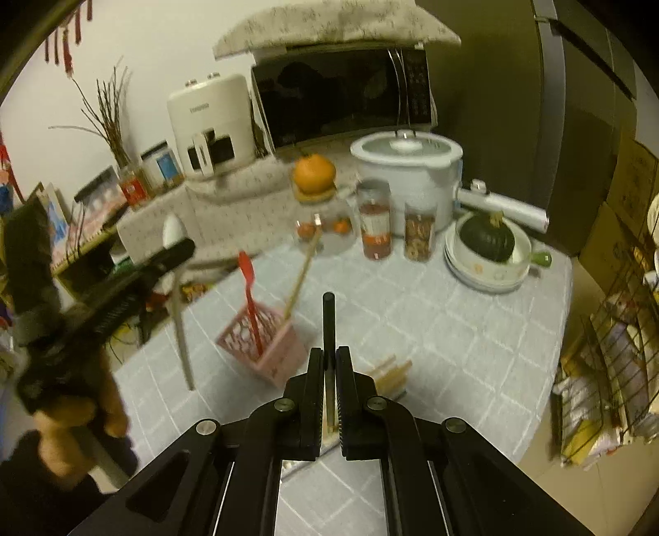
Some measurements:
Q1. Calculate the distance from the spot at pixel x=248, y=240 to the spot at pixel x=417, y=146.
[A] 0.34 m
[B] 0.60 m
A1. [B] 0.60 m

Q2. Can you measure the spot at pixel x=208, y=318 to the spot at pixel x=134, y=365?
[A] 0.06 m
[B] 0.12 m
[C] 0.22 m
[D] 0.41 m
A2. [C] 0.22 m

Q3. What is the depth value of the spot at pixel x=248, y=240?
[A] 0.81 m
[B] 0.43 m
A3. [A] 0.81 m

Q4. If I'm looking through this camera, how far away is the spot at pixel x=417, y=146?
[A] 0.46 m
[B] 0.22 m
A4. [A] 0.46 m

Q5. camera to the spot at pixel x=134, y=365 distance pls
[A] 0.91 m
[B] 0.42 m
A5. [B] 0.42 m

Q6. Has the spot at pixel x=393, y=266 got more than 0.2 m of space between it and the camera?
[A] No
[B] Yes
A6. [B] Yes

Q7. Please tell me the depth of the spot at pixel x=139, y=227 as seen from the camera.
[A] 1.01 m
[B] 0.71 m
A7. [B] 0.71 m

Q8. Quick one: depth of the spot at pixel x=208, y=318?
[A] 0.48 m
[B] 0.84 m
A8. [A] 0.48 m

